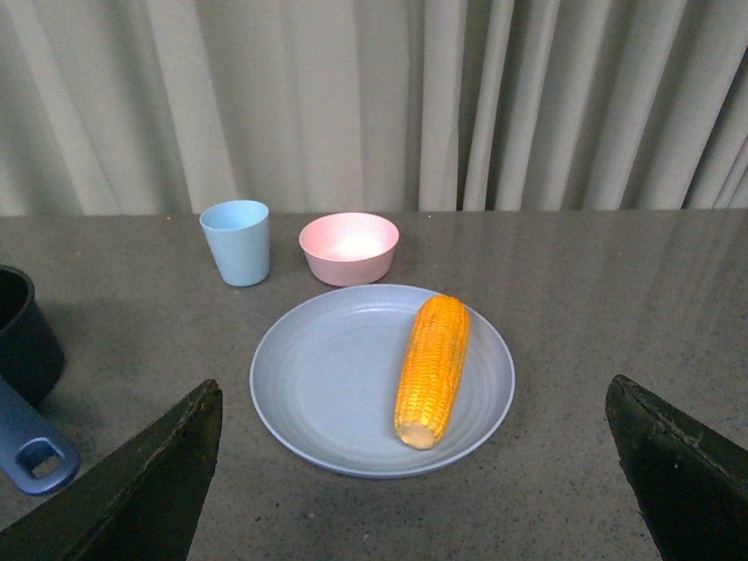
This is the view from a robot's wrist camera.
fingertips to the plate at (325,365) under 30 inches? yep
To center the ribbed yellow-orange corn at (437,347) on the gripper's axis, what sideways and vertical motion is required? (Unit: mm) right by 43 millimetres, down by 167 millimetres
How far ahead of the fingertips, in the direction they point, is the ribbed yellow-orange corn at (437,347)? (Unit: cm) 23.2 centimetres
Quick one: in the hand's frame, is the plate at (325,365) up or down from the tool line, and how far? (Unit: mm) down by 211 millimetres
